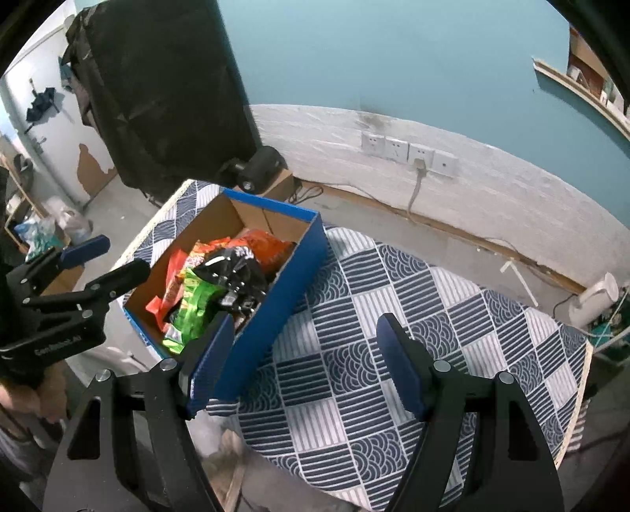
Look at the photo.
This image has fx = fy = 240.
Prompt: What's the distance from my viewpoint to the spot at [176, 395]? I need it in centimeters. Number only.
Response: 6.4

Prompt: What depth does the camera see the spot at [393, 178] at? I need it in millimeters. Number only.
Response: 839

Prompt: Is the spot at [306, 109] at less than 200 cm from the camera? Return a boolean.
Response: true

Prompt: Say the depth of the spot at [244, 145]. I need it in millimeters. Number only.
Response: 988

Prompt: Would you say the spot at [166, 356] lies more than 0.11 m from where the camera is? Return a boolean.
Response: true

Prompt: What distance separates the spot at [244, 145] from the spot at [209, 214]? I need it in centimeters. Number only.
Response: 68.0

